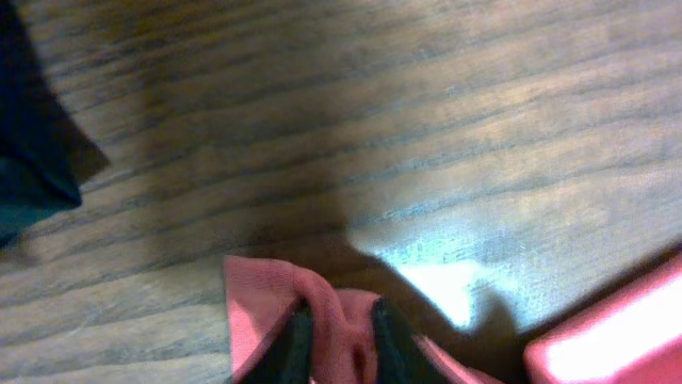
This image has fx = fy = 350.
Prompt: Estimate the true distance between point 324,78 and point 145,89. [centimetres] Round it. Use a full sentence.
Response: Point 324,78 and point 145,89 sit about 5cm from each other.

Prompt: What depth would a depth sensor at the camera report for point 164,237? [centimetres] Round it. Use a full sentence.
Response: The z-distance from the camera to point 164,237 is 11cm.

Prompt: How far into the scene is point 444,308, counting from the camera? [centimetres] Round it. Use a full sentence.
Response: The z-distance from the camera to point 444,308 is 12cm.

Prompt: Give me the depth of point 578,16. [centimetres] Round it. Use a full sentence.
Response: Relative to the camera, point 578,16 sits at a depth of 11cm.

